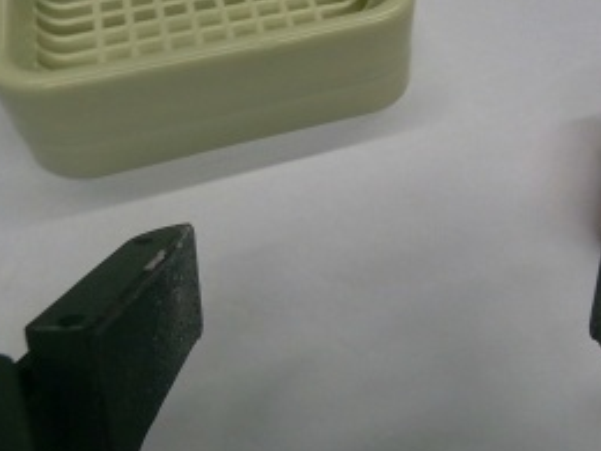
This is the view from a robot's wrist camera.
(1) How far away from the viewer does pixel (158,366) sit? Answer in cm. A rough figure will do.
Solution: 8 cm.
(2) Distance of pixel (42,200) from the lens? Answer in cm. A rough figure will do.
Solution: 15 cm.
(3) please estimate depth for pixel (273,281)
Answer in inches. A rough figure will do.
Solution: 5 in.
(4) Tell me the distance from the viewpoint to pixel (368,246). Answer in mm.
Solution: 136 mm.
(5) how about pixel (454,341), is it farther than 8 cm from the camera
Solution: Yes.
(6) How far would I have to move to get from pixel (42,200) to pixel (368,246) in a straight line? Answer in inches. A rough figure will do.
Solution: 4 in.
